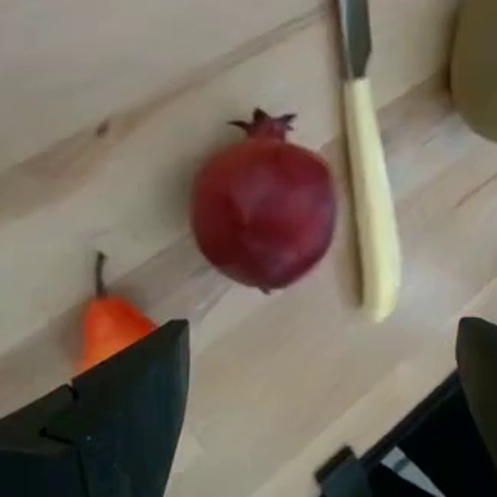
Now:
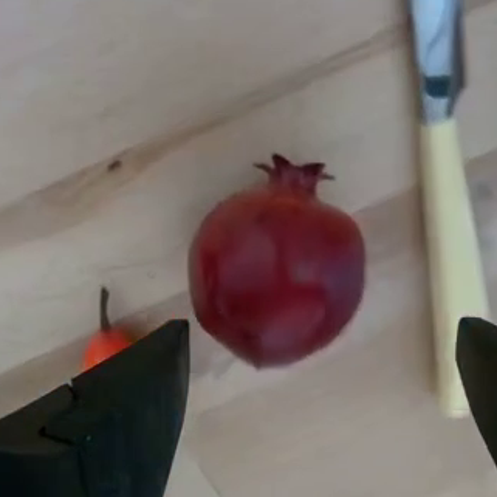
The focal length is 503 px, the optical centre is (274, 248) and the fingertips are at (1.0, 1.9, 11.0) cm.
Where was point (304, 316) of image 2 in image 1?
[305, 238]
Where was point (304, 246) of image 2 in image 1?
[302, 179]
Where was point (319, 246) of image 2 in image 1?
[312, 178]
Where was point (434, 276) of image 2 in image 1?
[359, 205]
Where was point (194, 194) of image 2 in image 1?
[169, 156]
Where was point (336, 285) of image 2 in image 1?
[326, 210]
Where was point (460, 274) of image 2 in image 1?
[380, 201]
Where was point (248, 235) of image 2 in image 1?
[255, 174]
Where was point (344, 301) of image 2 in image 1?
[334, 218]
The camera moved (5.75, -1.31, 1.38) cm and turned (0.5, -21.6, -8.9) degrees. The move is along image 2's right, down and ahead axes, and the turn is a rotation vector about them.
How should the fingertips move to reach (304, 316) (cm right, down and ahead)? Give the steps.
In image 1: (305, 238)
Lens distortion: small
With the camera's turn undone = (305, 238) rotated by (-0.5, 21.6, 8.9) degrees = (510, 263)
Disparity in x = 510 - 304 = 206 px
Pixels from centre = 510 - 274 = 236 px
Depth = (focal length * move right - pixels from centre * move ahead) / disparity = (503 * 5.75 - 236 * 1.38) / 206 = (2892.25 - 325.68) / 206 = 2566.57 / 206 = 12.5 cm
Right of the camera = (x - centre x) * depth / focal length = (304 - 274) * 12.5 / 503 = 0.7 cm
Down from the camera = (y - centre y) * depth / focal length = (316 - 248) * 12.5 / 503 = 1.7 cm
Offset = (right, down, depth) - fingertips = (0.7, 1.7, 12.5) - (1.0, 1.9, 11.0) = (-0.3, -0.2, 1.5) cm
Would the fingertips close on that exact spot? maybe
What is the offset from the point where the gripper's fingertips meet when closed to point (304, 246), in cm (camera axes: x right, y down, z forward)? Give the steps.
In image 1: (302, 179)
Lens distortion: small
With the camera's turn undone = (302, 179) rotated by (-0.5, 21.6, 8.9) degrees = (517, 198)
Disparity in x = 517 - 304 = 213 px
Pixels from centre = 517 - 274 = 243 px
Depth = (focal length * move right - pixels from centre * move ahead) / disparity = (503 * 5.75 - 243 * 1.38) / 213 = (2892.25 - 335.34) / 213 = 2556.91 / 213 = 12.0 cm
Right of the camera = (x - centre x) * depth / focal length = (304 - 274) * 12.0 / 503 = 0.7 cm
Down from the camera = (y - centre y) * depth / focal length = (246 - 248) * 12.0 / 503 = 0.0 cm
Offset = (right, down, depth) - fingertips = (0.7, 0.0, 12.0) - (1.0, 1.9, 11.0) = (-0.3, -1.9, 1.0) cm
Would the fingertips close on that exact spot? no
